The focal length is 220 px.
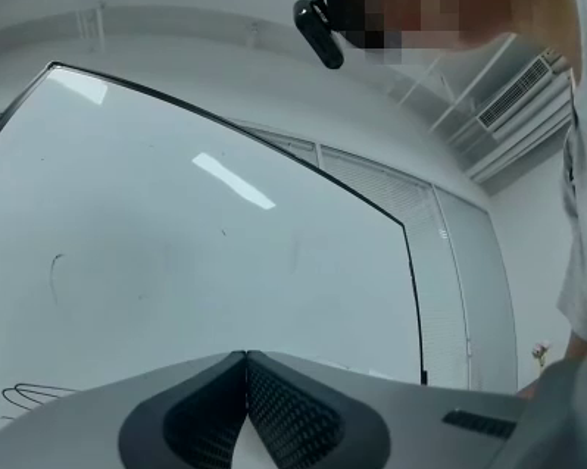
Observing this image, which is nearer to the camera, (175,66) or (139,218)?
(139,218)

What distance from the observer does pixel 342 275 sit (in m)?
0.519

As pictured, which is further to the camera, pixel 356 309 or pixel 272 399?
pixel 356 309

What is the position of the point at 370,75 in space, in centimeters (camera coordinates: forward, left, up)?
(192.6, -78.8, 151.8)

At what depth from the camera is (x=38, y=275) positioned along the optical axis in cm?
15.2

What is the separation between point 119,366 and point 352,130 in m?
1.786

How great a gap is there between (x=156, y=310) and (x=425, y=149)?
242.3 cm

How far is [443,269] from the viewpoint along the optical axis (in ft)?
4.668

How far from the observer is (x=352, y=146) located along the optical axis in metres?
1.498

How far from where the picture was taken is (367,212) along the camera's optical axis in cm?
72.1

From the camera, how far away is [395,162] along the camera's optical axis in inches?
64.69

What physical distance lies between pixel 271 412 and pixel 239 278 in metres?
0.272

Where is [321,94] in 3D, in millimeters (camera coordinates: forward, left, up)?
(1618, -250, 1084)

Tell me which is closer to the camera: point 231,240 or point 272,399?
point 272,399

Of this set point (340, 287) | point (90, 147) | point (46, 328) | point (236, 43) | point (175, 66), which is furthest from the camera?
point (236, 43)

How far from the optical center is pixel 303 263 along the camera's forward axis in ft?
1.466

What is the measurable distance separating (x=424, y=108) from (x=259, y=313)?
2795 millimetres

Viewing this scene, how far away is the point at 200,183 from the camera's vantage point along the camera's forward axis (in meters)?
0.352

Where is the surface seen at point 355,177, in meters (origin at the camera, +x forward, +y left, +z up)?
(1.412, -0.395, 0.362)

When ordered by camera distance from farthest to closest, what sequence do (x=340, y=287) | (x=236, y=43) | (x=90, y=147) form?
1. (x=236, y=43)
2. (x=340, y=287)
3. (x=90, y=147)

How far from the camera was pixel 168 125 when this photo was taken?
34.5cm

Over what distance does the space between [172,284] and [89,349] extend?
0.136 metres

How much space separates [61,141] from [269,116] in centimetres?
126.9
